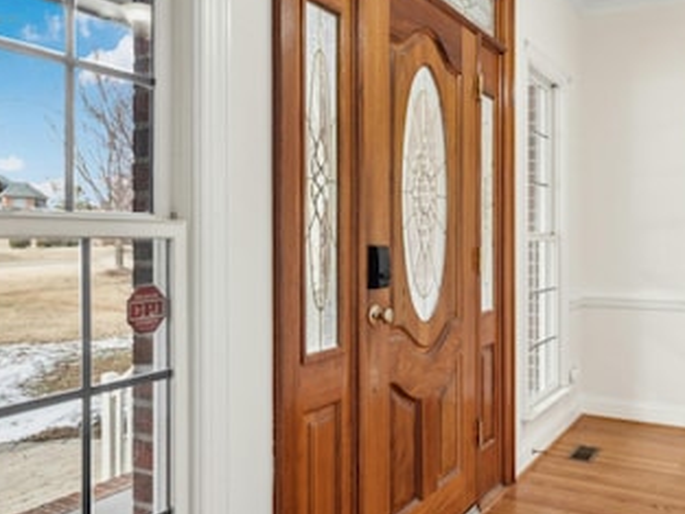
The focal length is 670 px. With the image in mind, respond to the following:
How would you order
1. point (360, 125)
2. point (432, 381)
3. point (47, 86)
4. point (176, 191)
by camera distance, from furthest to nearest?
point (432, 381)
point (360, 125)
point (176, 191)
point (47, 86)

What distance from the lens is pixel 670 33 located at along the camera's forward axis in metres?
4.14

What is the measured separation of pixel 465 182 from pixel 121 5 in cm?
174

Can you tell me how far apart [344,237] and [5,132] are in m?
1.05

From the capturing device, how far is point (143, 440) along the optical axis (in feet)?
4.83

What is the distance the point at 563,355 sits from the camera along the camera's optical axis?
4.16 m

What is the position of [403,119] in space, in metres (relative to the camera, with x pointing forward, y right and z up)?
(2.34, 0.22, 0.49)

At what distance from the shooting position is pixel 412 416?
2.48m

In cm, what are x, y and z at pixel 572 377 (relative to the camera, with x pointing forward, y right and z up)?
(427, 151, -78)

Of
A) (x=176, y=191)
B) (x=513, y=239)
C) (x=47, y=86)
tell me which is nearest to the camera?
(x=47, y=86)

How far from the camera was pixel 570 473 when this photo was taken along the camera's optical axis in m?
3.45

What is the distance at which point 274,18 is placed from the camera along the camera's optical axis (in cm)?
169

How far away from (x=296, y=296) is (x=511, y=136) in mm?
1826

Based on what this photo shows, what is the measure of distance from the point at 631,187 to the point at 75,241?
3.91 m

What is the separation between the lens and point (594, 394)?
177 inches

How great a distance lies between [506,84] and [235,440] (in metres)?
2.27

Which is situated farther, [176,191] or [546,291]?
[546,291]

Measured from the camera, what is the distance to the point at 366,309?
84.2 inches

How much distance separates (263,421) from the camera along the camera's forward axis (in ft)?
5.64

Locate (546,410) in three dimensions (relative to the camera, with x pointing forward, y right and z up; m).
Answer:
(3.82, 1.19, -0.88)

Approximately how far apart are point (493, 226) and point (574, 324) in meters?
1.64

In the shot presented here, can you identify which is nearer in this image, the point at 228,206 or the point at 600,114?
the point at 228,206

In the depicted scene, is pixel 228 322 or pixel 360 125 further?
pixel 360 125
